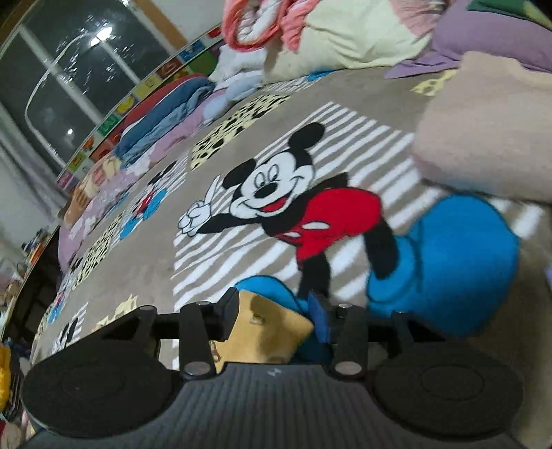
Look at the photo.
<question>I want to know how far pixel column 198, row 233 is from the camera. Give it in meters. A rough figure will do.</question>
<answer>0.32</answer>
<question>Find how much deeper pixel column 268, row 176 is than pixel column 206, row 267 in this image. Give it in meters. A rough figure will do.</question>
<answer>0.05</answer>
<question>Give the depth of pixel column 278, row 388 relative to the camera. Give it in meters. A rough figure will do.</question>
<answer>0.05</answer>
<question>Measure pixel column 277, row 262 to pixel column 278, row 388, straight line. Give it in meters. A rough figure will do.</question>
<answer>0.15</answer>
<question>camera to pixel column 277, row 262 distance pls
Give it in meters. A rough figure will do.</question>
<answer>0.20</answer>
<question>camera to pixel column 482, row 183 distance pls
Give it in meters. A rough figure will do.</question>
<answer>0.11</answer>
<question>What depth would a depth sensor at the camera report for pixel column 216, row 239? Give it in meters. A rough figure will do.</question>
<answer>0.28</answer>
